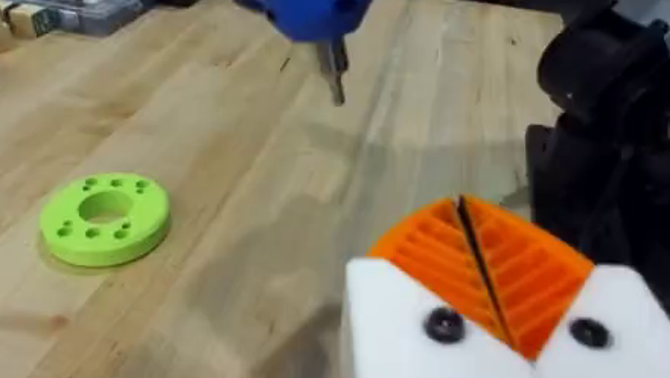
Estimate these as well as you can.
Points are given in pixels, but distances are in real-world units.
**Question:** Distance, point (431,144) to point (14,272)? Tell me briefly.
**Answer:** Looks like 36.8cm.

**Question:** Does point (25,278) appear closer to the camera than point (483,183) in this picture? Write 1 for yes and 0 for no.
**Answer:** 1

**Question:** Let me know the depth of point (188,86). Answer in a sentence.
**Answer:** It's 59.2cm away.

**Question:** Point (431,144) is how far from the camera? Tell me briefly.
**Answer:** 54.1cm.

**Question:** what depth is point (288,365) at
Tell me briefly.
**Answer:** Roughly 33.0cm from the viewpoint.

